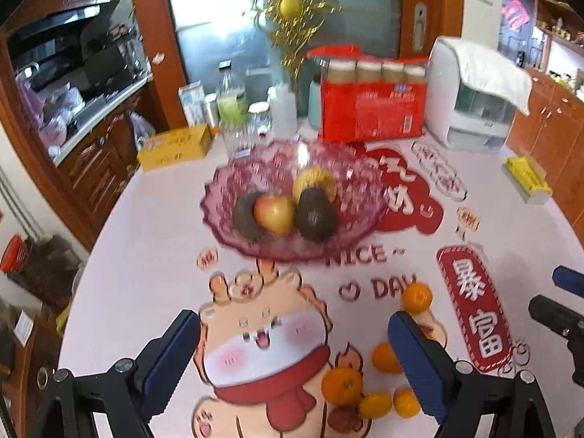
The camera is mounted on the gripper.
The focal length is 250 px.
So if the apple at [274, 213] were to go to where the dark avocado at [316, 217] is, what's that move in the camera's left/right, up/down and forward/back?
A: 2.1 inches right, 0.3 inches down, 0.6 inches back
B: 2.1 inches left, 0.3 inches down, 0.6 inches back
A

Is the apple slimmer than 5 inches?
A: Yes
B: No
A

